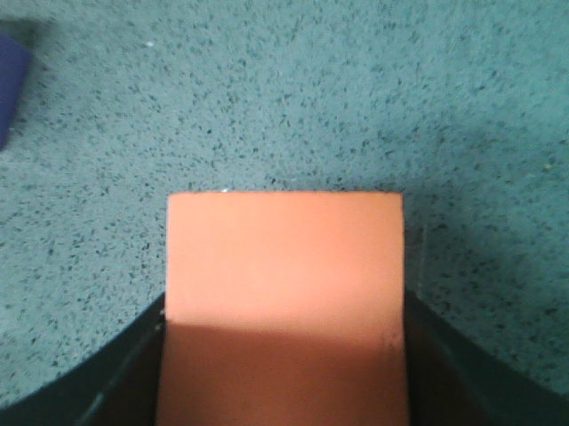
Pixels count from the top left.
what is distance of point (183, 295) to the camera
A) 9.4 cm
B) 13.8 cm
A

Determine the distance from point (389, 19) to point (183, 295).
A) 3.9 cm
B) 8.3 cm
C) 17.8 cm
C

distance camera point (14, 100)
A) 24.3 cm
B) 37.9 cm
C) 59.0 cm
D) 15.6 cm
A

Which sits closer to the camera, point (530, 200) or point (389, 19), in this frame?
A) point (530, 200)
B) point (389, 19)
A

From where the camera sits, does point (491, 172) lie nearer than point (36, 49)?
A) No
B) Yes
B

